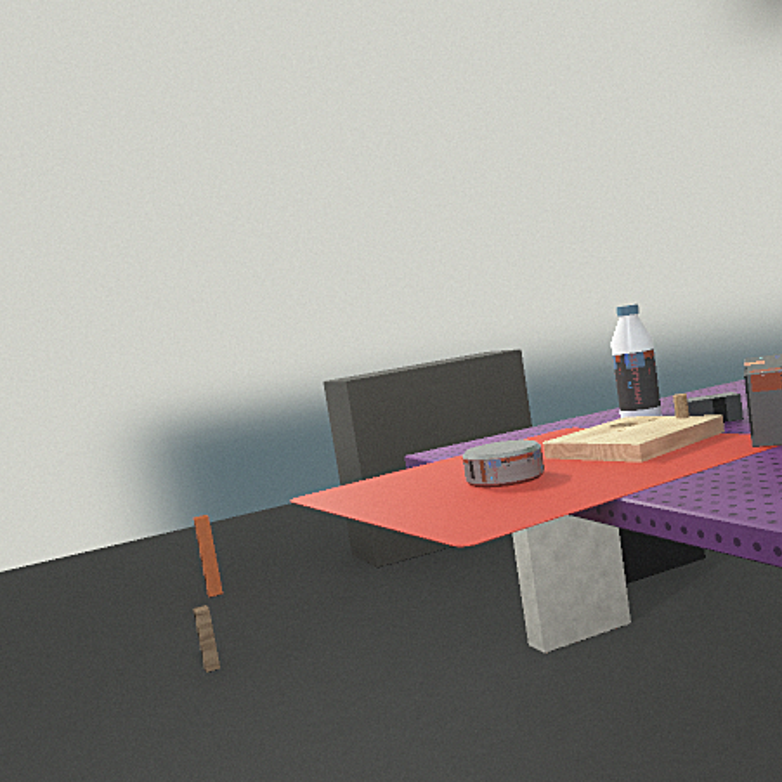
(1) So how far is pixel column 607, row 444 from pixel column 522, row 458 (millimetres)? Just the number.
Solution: 111
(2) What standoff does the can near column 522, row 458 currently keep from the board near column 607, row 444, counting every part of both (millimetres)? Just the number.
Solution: 55
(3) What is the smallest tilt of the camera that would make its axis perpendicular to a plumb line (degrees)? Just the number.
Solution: 4
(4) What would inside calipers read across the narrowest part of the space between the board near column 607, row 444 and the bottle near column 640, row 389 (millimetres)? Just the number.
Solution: 85
